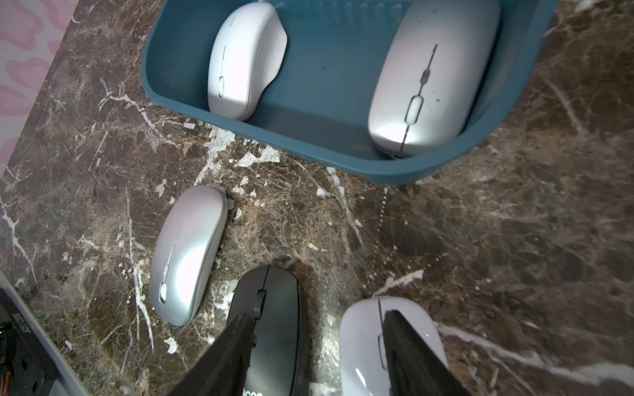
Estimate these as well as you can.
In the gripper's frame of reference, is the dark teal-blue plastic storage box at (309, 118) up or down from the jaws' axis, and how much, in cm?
6.1cm up

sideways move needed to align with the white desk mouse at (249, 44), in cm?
5.6cm left

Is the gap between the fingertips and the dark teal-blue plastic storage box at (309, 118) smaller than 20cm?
yes

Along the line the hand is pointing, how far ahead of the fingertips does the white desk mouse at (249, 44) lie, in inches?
6.1in

